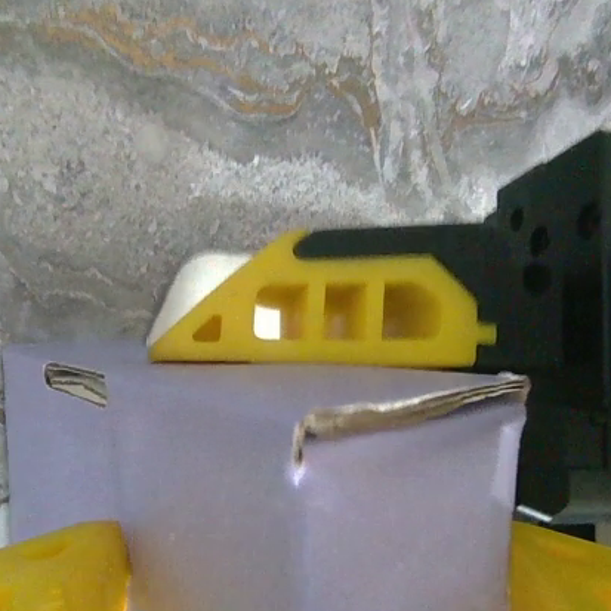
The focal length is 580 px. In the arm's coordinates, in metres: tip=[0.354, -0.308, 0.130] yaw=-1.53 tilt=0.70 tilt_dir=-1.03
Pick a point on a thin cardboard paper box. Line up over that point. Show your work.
Thin cardboard paper box: at (318, 545)
Going straight down, the gripper lands at: (302, 556)
Error right in the picture ~ -0.014 m (measured parallel to the ground, though from here the point appears right of the landing spot)
Error up in the picture ~ 0.016 m
Picture right, in the arm's axes = (cos(yaw), sin(yaw)) = (cos(-1.53), sin(-1.53)) = (0.041, -0.999)
Picture up, in the arm's axes = (-sin(yaw), cos(yaw)) = (0.999, 0.041)
Move = error right * picture right + error up * picture up = -0.014 * (0.041, -0.999) + 0.016 * (0.999, 0.041) = (0.015, 0.015) m
New position = tip + move = (0.354, -0.308) + (0.015, 0.015) = (0.369, -0.293) m
Length of the move = sqrt(0.015**2 + 0.015**2) = 0.021 m
Lined up before moving (within 0.02 m)? 0.021 >= 0.02, so no
